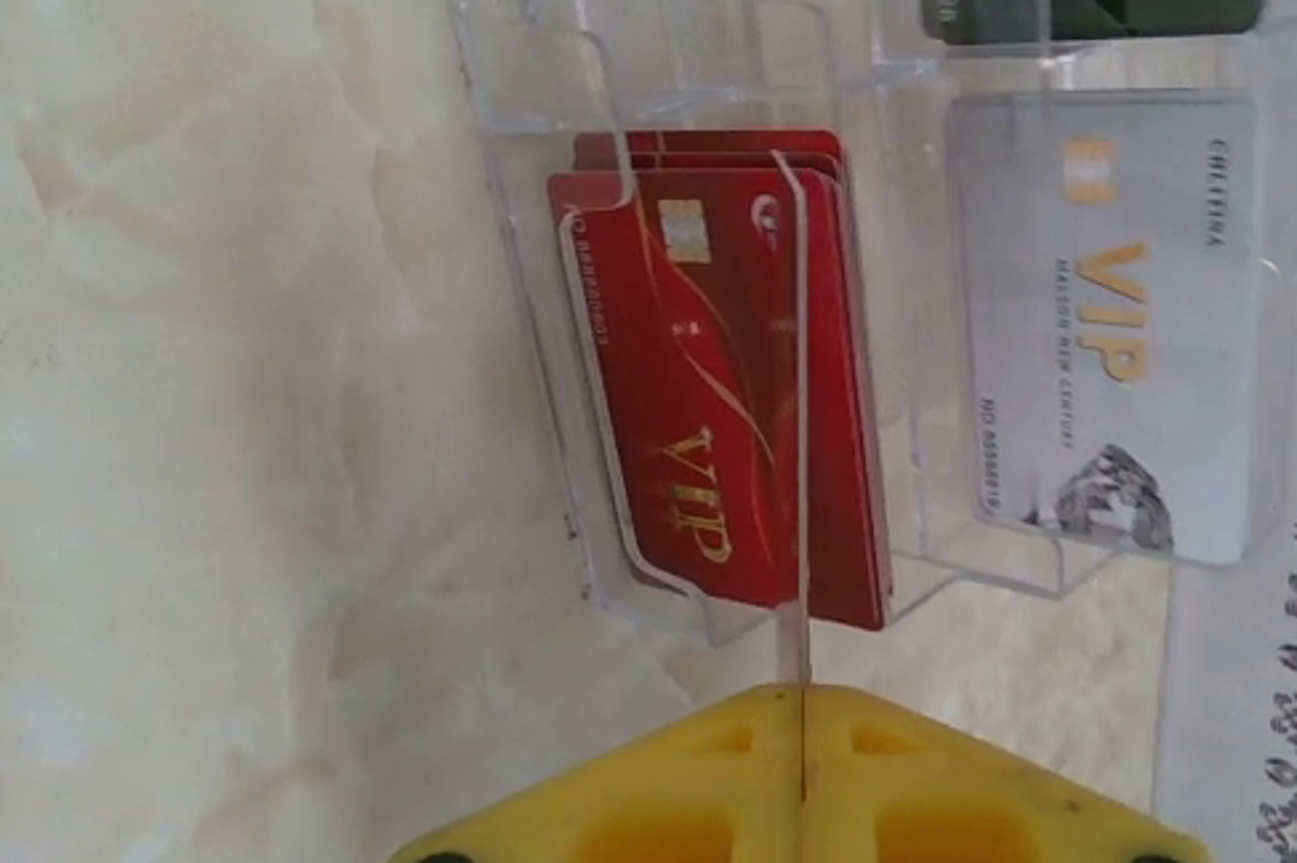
If the robot exchanged the positions of the red VIP card at pixel (672, 371) and the silver card at pixel (1114, 267), would the red VIP card at pixel (672, 371) appear on the left or right of the silver card at pixel (1114, 267)?
right
With x increasing toward the image's left edge, which of the silver card at pixel (1114, 267) or the red VIP card at pixel (672, 371) has the smaller x?
the silver card
